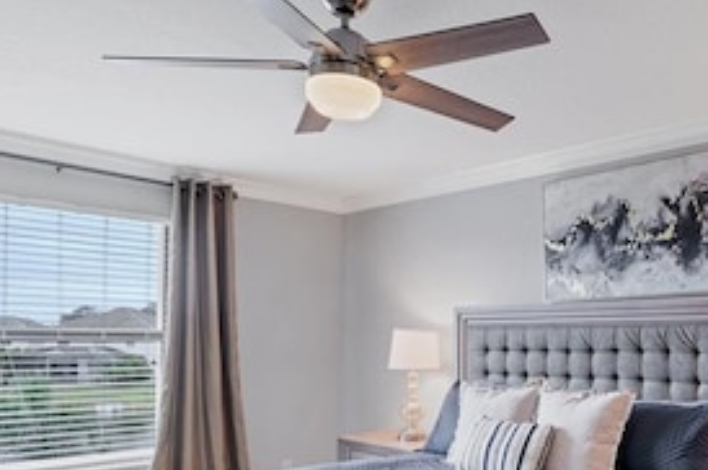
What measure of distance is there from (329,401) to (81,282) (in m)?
1.79

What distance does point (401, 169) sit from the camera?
435 centimetres

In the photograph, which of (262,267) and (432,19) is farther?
(262,267)

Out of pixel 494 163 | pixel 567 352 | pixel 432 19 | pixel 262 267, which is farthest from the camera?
pixel 262 267

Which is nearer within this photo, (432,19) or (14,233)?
(432,19)

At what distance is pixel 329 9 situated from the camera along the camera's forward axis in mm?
2336

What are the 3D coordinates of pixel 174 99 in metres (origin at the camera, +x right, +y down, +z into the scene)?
(-0.72, -0.56, 3.40)

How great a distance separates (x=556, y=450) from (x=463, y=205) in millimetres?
2086

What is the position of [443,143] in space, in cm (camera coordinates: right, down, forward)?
(52, -48, 374)

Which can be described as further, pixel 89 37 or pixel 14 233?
pixel 14 233

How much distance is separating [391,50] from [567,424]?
1.60 metres

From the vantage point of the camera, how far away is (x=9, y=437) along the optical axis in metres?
4.15

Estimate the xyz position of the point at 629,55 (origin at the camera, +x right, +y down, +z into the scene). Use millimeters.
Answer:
(1038, -667, 2469)

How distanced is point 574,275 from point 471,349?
841 millimetres

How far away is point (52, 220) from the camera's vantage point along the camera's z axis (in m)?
4.43

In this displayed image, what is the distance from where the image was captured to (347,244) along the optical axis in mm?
5365

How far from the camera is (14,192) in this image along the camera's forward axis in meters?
4.27

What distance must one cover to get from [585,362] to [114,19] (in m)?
2.44

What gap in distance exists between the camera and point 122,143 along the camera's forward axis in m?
4.23

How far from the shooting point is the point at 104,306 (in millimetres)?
4509

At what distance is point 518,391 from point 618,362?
554mm

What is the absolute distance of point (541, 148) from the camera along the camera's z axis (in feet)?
12.1

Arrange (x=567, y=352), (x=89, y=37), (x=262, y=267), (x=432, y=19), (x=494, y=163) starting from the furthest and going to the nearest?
(x=262, y=267) → (x=494, y=163) → (x=567, y=352) → (x=89, y=37) → (x=432, y=19)
